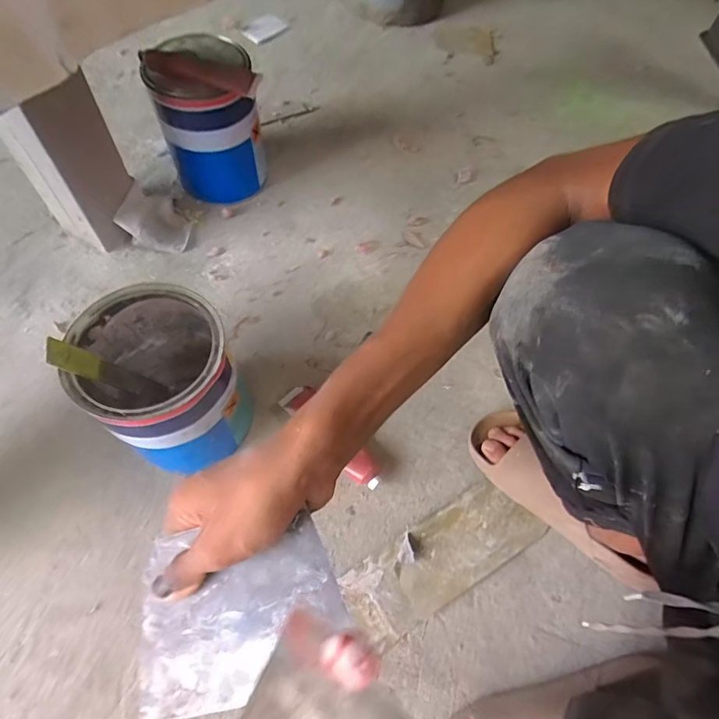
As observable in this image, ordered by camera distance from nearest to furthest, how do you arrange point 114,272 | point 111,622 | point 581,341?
point 581,341 < point 111,622 < point 114,272

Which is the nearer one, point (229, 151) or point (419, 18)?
point (229, 151)

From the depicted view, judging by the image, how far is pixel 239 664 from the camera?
0.260 metres

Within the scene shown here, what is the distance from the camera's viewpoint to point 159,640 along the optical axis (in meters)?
0.277

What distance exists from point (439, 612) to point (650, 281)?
0.484 metres

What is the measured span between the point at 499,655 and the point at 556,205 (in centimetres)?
50.8

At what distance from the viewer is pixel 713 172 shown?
0.228m

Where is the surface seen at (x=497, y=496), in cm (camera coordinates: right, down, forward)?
(18.6, 18.5, 62.5)

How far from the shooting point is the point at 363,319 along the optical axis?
0.759 meters

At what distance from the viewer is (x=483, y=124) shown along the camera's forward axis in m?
0.993

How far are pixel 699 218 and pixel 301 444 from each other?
0.235m

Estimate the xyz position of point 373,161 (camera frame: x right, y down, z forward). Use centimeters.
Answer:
(2.9, -40.1, 93.4)

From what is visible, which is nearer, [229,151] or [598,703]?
[598,703]

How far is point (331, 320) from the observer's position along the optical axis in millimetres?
746

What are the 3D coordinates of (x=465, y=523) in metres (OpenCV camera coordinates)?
(0.139, 0.215, 0.604)

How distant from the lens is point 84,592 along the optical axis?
0.546 meters

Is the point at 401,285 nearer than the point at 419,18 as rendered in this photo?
Yes

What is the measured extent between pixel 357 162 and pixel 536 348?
0.799 metres

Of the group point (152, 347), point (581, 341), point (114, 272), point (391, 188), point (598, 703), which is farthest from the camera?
point (391, 188)

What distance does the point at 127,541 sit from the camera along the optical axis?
1.888 ft

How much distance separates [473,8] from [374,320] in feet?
3.836

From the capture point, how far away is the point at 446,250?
0.959ft

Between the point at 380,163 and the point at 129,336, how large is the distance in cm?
60.3
